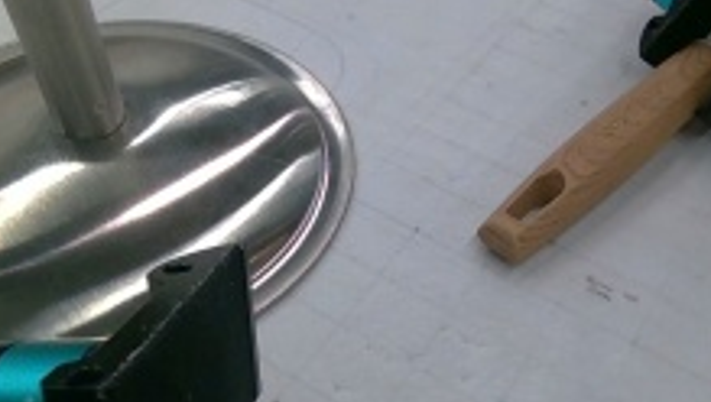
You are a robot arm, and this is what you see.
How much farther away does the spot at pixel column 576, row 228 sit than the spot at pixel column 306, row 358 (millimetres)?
29 millimeters

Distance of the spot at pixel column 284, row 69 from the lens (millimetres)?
261 millimeters

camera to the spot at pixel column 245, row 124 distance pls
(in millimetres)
235 millimeters

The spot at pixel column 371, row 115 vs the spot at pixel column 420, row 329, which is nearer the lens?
the spot at pixel column 420, row 329

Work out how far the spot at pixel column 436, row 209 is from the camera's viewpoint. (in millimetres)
219 millimeters

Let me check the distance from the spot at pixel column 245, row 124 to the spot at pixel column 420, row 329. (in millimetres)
91 millimeters

